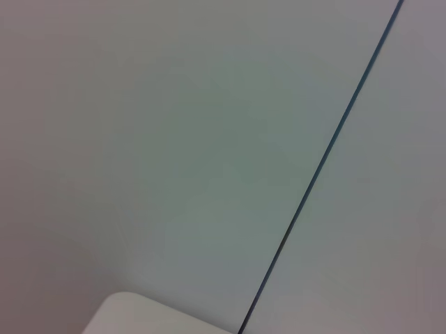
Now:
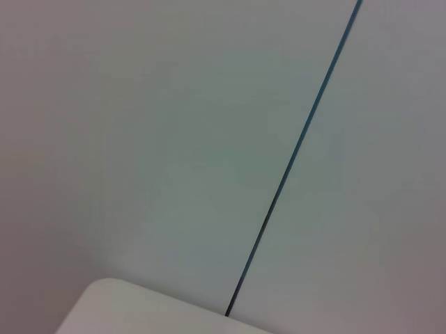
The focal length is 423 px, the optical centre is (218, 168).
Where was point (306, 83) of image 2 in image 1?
[328, 111]
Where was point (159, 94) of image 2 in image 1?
[186, 115]
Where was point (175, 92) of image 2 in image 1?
[201, 115]
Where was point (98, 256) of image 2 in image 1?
[116, 269]
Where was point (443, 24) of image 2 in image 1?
out of view
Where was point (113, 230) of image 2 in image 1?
[133, 244]
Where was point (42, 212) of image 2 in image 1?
[66, 224]
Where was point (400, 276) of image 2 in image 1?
[413, 304]
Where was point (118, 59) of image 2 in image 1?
[148, 81]
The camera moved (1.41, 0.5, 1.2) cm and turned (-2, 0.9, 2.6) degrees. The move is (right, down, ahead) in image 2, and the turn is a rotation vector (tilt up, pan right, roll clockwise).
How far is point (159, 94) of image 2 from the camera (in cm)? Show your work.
Match in image 1: (186, 115)
Lens distortion: small
Corrected for the turn = (186, 115) rotated by (2, -0.9, -2.6) degrees = (176, 102)
Shift in x = 176 − 159 = 17 px
Pixels from centre = 176 − 218 = -42 px
Depth = (focal length × move right − pixels from centre × move ahead) ÷ shift = (423 × 1.41 − (-42) × 1.2) ÷ 17 = (596.43 − (-50.4)) ÷ 17 = 646.83 ÷ 17 = 38.0 cm
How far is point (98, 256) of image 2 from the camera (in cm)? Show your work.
Match in image 1: (116, 269)
Lens distortion: small
Corrected for the turn = (116, 269) rotated by (2, -0.9, -2.6) degrees = (114, 259)
Shift in x = 114 − 98 = 16 px
Pixels from centre = 114 − 218 = -104 px
Depth = (focal length × move right − pixels from centre × move ahead) ÷ shift = (423 × 1.41 − (-104) × 1.2) ÷ 16 = (596.43 − (-124.8)) ÷ 16 = 721.23 ÷ 16 = 45.1 cm
